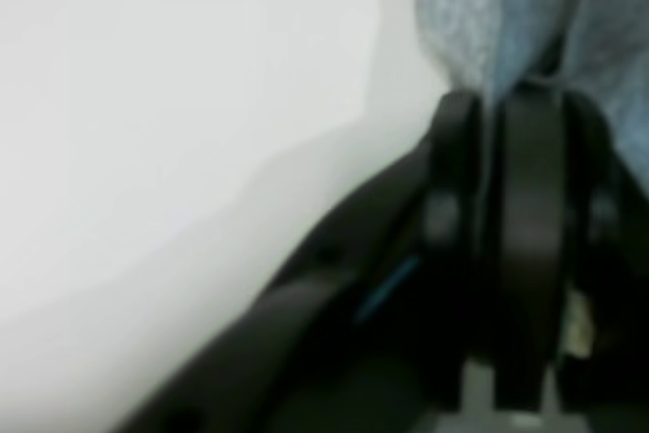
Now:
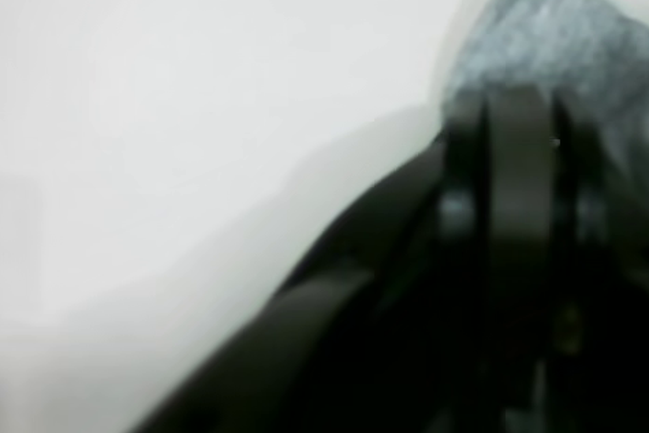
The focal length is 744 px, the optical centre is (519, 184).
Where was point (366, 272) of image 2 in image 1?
on the gripper
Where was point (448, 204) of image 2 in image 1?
on the gripper
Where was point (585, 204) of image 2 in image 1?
on the gripper
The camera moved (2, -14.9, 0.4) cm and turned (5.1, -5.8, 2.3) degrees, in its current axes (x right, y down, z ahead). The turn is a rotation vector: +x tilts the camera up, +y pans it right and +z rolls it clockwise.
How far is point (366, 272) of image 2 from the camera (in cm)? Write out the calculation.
Same point in image 1: it moves with the camera, so can't triangulate
Estimated depth: about 8.3 cm
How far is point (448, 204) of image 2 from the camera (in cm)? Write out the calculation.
Same point in image 1: it moves with the camera, so can't triangulate
Estimated depth: about 9.6 cm
